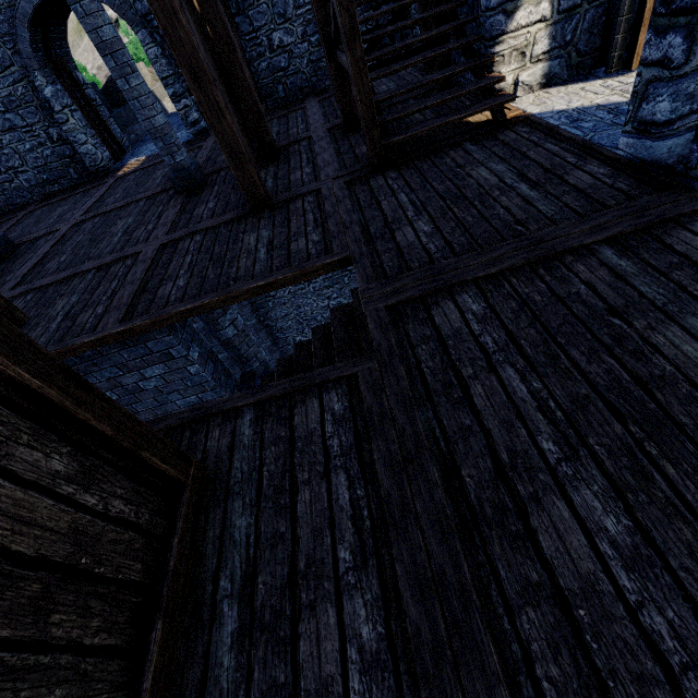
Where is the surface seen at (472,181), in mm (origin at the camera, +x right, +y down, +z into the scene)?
(1460, -1975, 4117)

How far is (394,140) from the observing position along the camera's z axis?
485 cm

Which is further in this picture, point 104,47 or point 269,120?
point 269,120

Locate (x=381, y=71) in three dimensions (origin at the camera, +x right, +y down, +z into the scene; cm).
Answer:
(48, -416, 523)

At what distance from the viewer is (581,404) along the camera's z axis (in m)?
2.01

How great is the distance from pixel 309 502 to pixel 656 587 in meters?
1.63

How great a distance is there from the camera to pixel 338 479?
2.12 metres

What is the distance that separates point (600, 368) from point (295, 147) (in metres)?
7.04

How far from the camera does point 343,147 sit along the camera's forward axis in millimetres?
6270

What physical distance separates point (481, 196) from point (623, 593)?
361cm

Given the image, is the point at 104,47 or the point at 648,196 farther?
the point at 104,47

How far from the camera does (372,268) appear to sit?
350cm

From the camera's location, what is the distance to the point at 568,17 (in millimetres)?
4801

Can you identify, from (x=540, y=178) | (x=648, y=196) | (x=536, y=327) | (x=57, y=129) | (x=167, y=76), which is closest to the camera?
(x=536, y=327)

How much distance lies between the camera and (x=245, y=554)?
1973 mm

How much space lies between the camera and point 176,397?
5105 mm

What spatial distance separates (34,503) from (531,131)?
19.5 feet

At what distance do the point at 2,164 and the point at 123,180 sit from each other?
4509 millimetres

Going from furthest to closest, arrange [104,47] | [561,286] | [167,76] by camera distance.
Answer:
1. [167,76]
2. [104,47]
3. [561,286]

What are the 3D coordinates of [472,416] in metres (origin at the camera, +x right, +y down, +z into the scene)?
(0.76, 0.41, 2.15)

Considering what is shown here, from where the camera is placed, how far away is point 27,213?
10266 mm

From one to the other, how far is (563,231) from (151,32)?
38.3 feet
